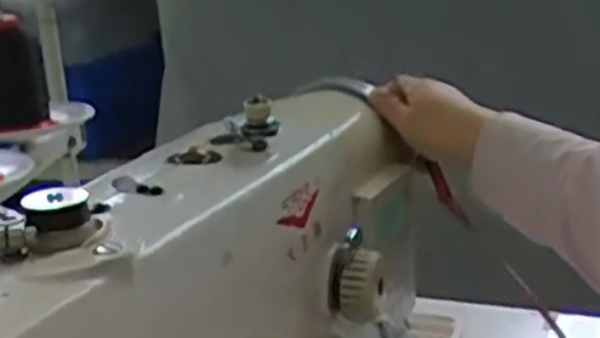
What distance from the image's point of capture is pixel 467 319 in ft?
2.352

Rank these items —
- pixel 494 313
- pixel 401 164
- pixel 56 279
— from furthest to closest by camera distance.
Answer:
pixel 494 313
pixel 401 164
pixel 56 279

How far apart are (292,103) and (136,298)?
34.1cm

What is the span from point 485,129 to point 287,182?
15.8cm

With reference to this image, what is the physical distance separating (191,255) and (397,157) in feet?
0.872

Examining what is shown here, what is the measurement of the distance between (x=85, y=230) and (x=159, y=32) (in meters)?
1.319

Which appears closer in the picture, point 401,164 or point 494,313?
point 401,164

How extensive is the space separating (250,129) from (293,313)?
0.324 feet

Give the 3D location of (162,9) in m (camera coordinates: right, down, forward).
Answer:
(-0.261, -0.302, 1.562)

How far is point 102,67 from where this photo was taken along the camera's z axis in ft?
5.285

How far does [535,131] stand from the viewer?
1.645ft

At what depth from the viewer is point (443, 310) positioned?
72.0cm

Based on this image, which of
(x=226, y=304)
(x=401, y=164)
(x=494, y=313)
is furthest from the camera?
(x=494, y=313)

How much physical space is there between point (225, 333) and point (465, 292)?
1.278 feet

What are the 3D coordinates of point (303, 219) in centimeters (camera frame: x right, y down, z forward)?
(0.2, 2.7, 43.9)

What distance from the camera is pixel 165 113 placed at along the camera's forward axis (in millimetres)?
1625

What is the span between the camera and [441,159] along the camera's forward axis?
1.814 ft

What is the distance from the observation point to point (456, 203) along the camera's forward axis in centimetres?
59.0

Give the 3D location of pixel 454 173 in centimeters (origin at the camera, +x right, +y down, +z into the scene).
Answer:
(10.5, 0.3, 55.9)

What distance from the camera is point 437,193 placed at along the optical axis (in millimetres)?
596

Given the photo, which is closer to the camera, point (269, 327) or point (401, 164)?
point (269, 327)

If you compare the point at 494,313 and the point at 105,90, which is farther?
the point at 105,90

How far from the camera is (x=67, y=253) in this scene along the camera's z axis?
0.308m
